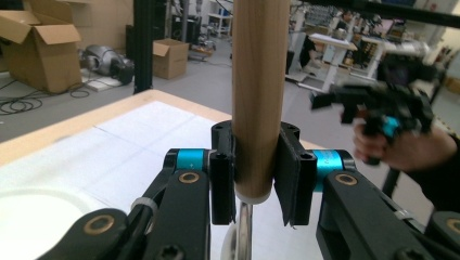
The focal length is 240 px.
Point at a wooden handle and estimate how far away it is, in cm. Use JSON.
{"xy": [260, 15], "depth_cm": 7.7}
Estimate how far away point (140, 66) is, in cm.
135.4
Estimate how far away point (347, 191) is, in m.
0.066
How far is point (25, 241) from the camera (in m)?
0.256
